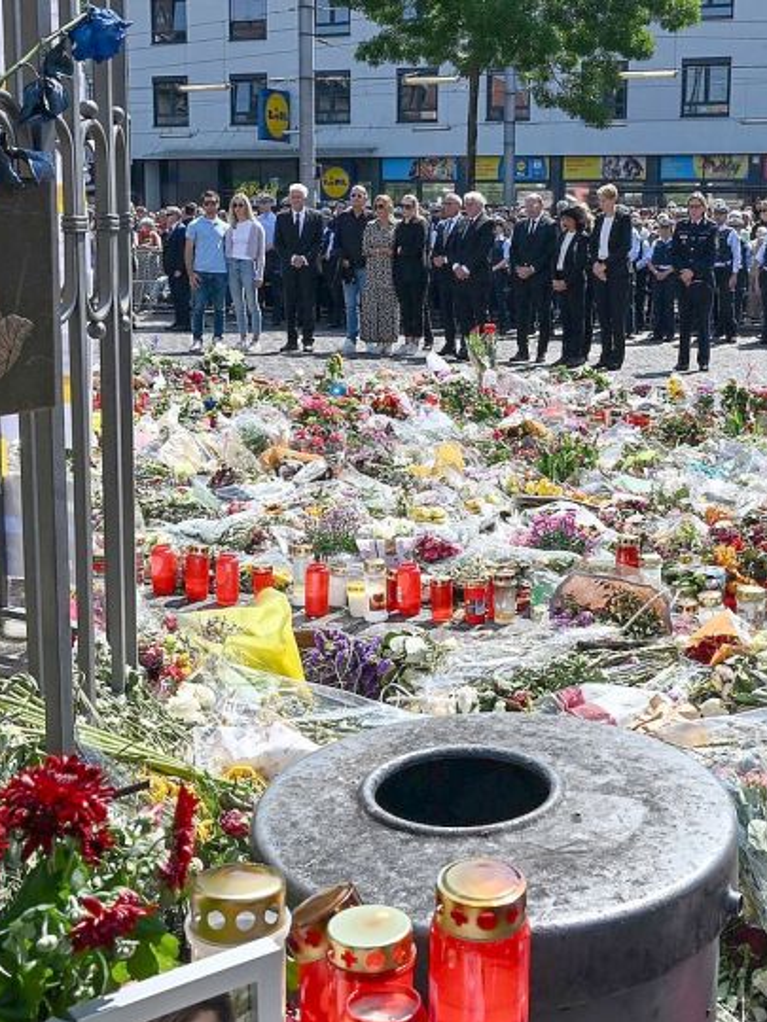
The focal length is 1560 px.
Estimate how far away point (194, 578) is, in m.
6.86
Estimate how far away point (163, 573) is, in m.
7.06
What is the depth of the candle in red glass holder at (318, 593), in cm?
683.2
